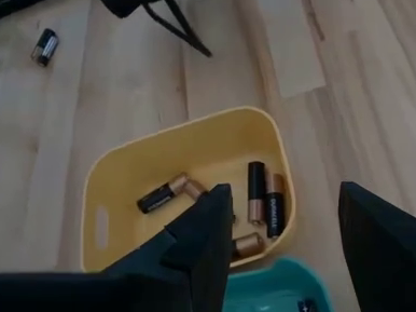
In the plane perpendicular to the gripper's axis, the tool must move to align with the yellow tray at pixel x=103, y=221 by 12.2cm left and 10.2cm down.
For the jaws to point directly at the teal tray at pixel x=269, y=295, the camera frame direction is down.
The approach-axis offset between the TCP and the yellow tray at pixel x=103, y=221 is 13.5cm.
In the pointing direction, the distance still to close between the jaws and the teal tray at pixel x=269, y=295 is 9.4cm.
